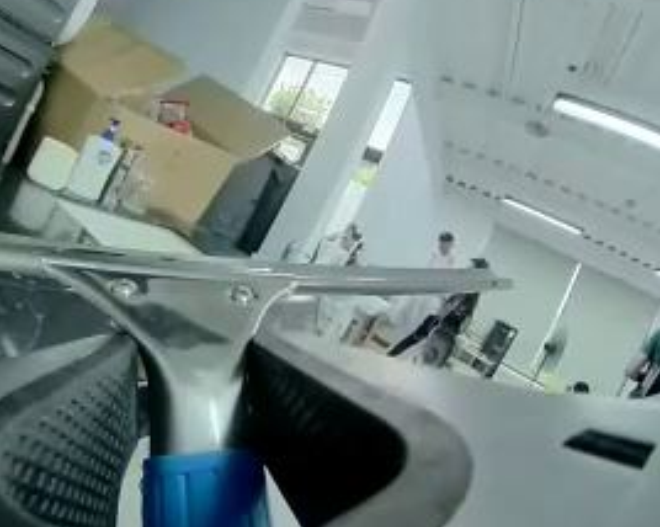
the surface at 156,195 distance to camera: 105.8 cm
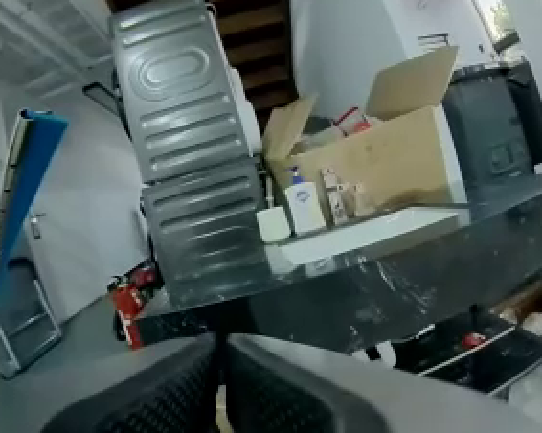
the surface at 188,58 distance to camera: 117.2 cm
